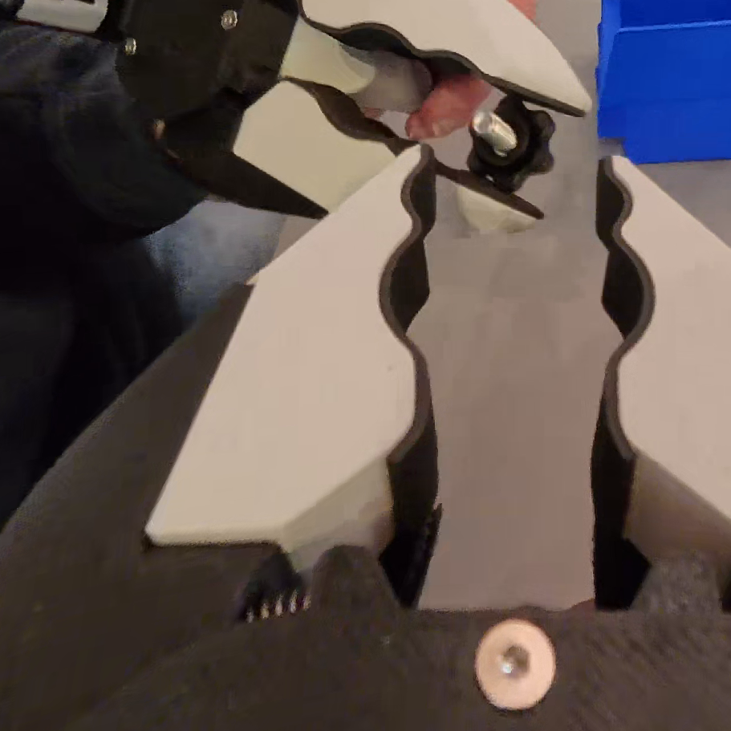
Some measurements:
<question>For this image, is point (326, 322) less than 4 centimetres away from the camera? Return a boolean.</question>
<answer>false</answer>
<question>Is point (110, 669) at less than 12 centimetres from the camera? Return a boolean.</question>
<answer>true</answer>
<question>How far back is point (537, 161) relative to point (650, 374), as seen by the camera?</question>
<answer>~6.7 centimetres</answer>
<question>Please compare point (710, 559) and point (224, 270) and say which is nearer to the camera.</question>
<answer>point (710, 559)</answer>
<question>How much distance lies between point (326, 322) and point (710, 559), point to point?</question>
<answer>~5.4 centimetres</answer>
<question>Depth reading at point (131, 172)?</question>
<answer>~34.5 centimetres</answer>
